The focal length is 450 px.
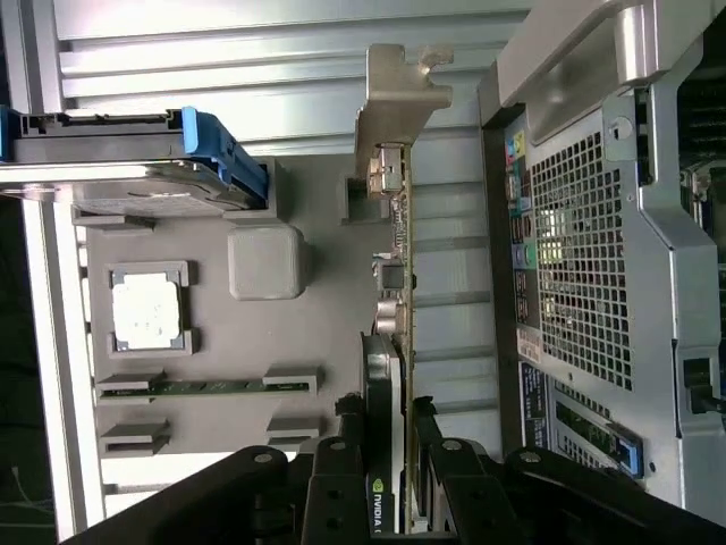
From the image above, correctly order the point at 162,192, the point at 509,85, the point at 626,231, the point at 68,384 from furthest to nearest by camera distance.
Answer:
the point at 68,384
the point at 509,85
the point at 162,192
the point at 626,231

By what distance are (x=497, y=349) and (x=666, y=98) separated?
18.4 centimetres

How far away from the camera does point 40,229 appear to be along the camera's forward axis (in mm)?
315

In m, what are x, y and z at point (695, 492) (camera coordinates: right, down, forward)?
(0.119, 0.076, 0.157)

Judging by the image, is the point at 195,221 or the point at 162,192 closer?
the point at 162,192

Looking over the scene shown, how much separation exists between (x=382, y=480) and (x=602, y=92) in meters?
0.174

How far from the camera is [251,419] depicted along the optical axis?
12.45 inches

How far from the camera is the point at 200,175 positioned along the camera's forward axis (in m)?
0.180

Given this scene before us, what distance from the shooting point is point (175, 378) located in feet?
1.031

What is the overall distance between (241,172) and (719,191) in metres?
0.317

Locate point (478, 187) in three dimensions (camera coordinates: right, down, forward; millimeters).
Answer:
(83, -64, 318)

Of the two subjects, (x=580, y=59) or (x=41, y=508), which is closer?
(x=580, y=59)

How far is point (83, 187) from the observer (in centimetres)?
18.1

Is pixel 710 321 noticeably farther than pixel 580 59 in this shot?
No

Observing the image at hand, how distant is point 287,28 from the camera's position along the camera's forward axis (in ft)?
1.025

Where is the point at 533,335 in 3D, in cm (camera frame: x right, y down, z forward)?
(10.7, 3.6, 27.8)

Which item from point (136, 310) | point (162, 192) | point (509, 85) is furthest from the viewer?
point (136, 310)

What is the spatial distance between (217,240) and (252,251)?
149mm

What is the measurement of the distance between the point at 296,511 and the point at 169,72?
0.318 metres

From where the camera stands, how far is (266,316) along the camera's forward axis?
1.032 feet

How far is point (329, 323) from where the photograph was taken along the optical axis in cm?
31.6

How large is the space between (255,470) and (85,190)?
0.153 meters

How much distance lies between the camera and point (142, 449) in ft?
0.963
